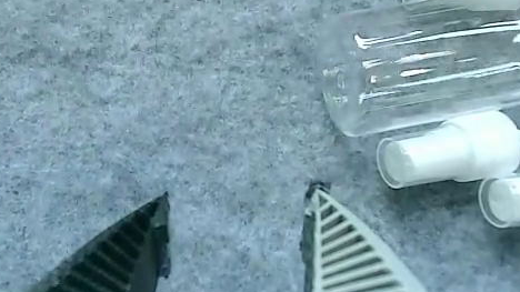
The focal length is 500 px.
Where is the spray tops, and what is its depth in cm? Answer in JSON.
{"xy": [446, 150], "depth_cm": 16.4}
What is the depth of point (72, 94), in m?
0.191
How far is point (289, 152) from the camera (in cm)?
18.4
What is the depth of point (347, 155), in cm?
18.4
